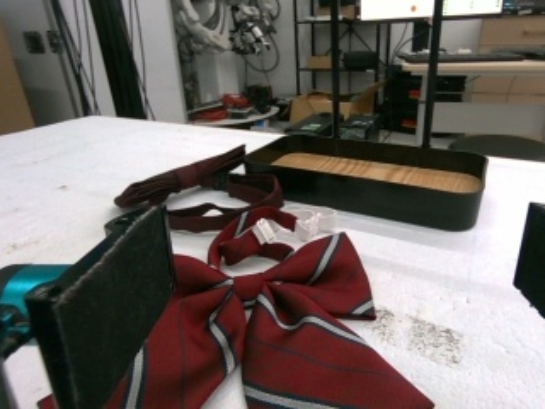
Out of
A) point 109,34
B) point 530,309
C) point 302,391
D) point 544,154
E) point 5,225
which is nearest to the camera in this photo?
point 302,391

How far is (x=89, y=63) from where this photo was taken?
1.67m

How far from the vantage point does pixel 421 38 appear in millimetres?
1636

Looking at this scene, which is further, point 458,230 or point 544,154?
point 544,154

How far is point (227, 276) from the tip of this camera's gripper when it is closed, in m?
0.10

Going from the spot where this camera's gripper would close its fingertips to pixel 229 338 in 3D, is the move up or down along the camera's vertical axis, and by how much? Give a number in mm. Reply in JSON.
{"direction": "down", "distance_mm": 56}

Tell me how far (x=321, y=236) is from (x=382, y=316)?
86 mm

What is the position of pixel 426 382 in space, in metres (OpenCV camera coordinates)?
(0.063, 0.073, 0.145)

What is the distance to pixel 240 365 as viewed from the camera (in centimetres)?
16.2

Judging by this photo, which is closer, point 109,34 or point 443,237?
point 443,237

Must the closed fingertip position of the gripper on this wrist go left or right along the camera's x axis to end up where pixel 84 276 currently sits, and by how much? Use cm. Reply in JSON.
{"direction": "left", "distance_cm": 4.9}

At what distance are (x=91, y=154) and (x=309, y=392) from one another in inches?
17.21

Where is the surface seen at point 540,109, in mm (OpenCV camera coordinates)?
(1228, -434, 1584)

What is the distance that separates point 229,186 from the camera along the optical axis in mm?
326

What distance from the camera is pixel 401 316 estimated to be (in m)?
0.18

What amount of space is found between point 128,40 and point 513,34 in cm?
197.8

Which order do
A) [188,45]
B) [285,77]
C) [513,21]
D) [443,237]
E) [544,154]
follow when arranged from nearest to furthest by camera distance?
[443,237]
[544,154]
[513,21]
[188,45]
[285,77]

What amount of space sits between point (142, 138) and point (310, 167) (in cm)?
28.9

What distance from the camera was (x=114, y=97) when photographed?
145.3 centimetres

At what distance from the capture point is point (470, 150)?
107.9cm

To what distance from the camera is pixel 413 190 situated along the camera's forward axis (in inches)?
9.89

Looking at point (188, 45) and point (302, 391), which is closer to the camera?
point (302, 391)

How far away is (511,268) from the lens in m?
0.20

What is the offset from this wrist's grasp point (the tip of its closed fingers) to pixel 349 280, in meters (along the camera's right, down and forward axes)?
(0.024, 0.035, 0.088)

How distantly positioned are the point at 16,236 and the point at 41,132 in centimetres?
38.8

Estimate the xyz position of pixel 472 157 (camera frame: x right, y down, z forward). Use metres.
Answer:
(0.176, -0.041, 0.310)

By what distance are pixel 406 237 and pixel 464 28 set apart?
2996 mm
